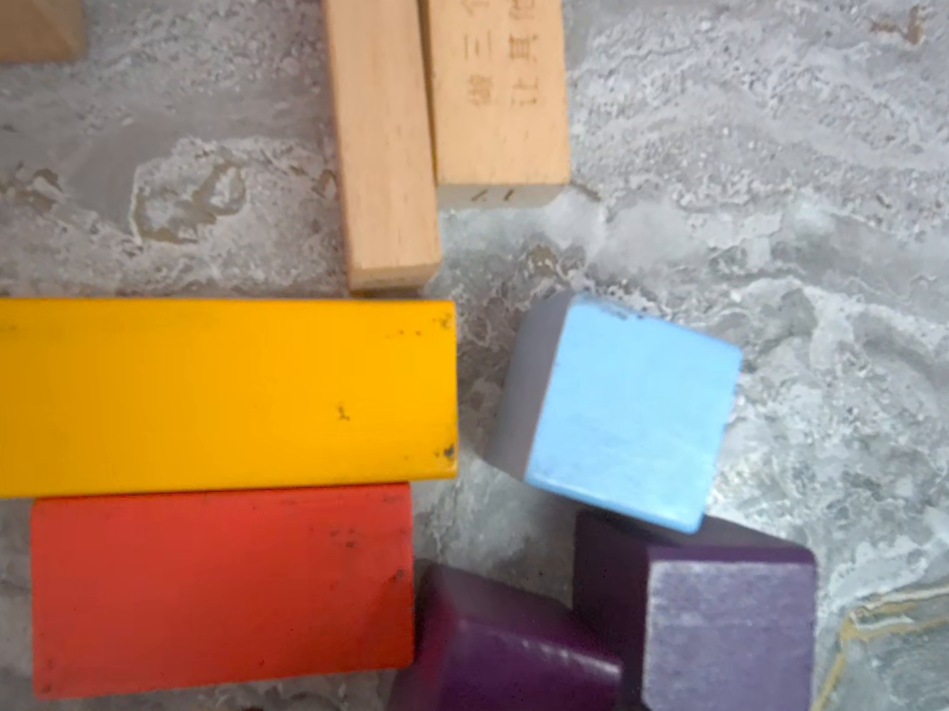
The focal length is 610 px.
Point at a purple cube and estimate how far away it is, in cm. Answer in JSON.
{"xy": [503, 700], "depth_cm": 9.2}
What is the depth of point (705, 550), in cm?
9.8
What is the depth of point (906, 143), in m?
0.14
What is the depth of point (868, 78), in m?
0.14
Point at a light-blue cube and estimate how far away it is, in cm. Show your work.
Location: (618, 400)
Endpoints: (587, 502), (643, 316)
Size in the image = sqrt((643 - 587)**2 + (502 - 316)**2) = 194 px
Physical size ~ 2.9 cm
Depth = focal length * physical size / size in the image = 610 * 2.9 / 194 = 9.1 cm
